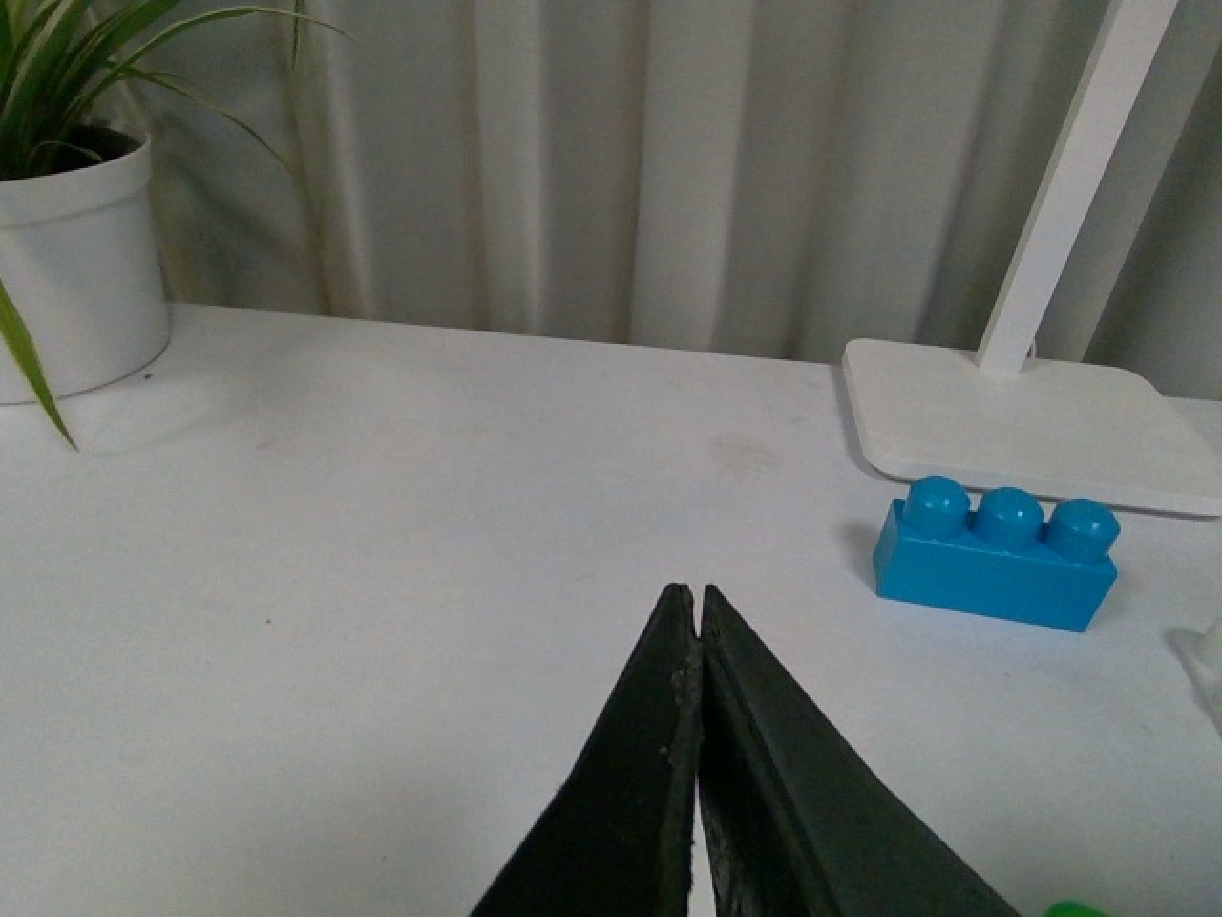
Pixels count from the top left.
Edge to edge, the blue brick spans 6.2 cm.
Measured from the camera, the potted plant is 47.1 cm away.
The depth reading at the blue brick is 35.0 cm.
